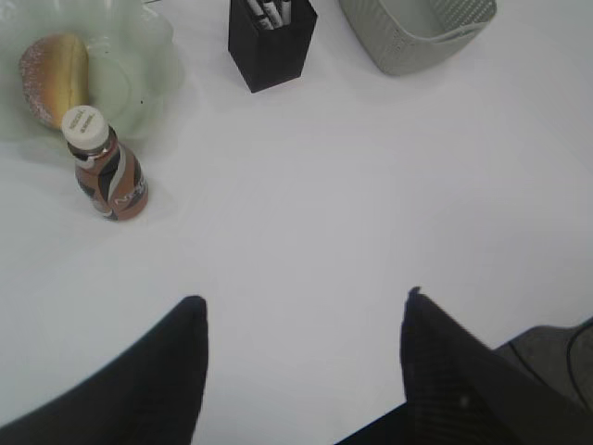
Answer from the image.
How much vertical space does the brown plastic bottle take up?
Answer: In this pose, the height of the brown plastic bottle is 16.7 cm.
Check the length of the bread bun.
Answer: Judging from the image, the bread bun is about 10.1 cm long.
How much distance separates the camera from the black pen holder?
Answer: From the viewpoint of this photo, the black pen holder is 52.2 cm away.
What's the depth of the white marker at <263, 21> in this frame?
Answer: The estimated depth of the white marker at <263, 21> from the camera is 52.1 cm.
